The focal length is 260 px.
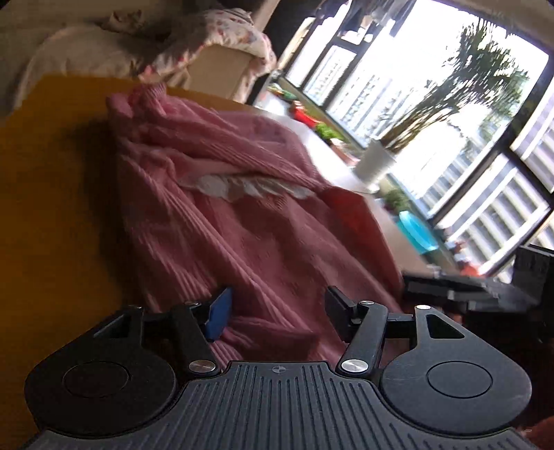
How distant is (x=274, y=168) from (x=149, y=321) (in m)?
0.210

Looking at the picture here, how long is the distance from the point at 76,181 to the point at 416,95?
2502 mm

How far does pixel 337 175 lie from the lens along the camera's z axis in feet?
1.613

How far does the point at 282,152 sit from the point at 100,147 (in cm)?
21.6

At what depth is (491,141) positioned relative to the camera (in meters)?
1.396

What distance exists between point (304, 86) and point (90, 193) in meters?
3.765

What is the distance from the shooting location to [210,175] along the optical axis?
0.228m

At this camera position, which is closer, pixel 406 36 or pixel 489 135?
pixel 489 135

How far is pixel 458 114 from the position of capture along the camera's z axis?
155.9 cm

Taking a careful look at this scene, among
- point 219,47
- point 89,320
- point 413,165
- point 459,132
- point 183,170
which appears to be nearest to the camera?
point 89,320

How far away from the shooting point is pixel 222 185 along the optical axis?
0.232 metres

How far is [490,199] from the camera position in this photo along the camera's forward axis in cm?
150.9

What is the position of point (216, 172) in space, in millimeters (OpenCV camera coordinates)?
(-56, -52, 232)

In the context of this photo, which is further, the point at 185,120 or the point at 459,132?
the point at 459,132

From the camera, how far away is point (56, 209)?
0.145 metres

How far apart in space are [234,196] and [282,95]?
11.231ft

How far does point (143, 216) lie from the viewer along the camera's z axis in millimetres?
158

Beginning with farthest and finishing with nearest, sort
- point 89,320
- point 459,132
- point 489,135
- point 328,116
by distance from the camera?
1. point 328,116
2. point 459,132
3. point 489,135
4. point 89,320

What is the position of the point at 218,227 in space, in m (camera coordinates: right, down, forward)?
(-0.046, -0.001, 0.201)

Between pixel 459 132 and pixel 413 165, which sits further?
pixel 413 165

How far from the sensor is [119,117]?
20.3 cm

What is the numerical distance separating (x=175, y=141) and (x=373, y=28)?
124.78 inches

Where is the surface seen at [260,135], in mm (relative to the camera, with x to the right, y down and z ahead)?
(-22, -123, 327)
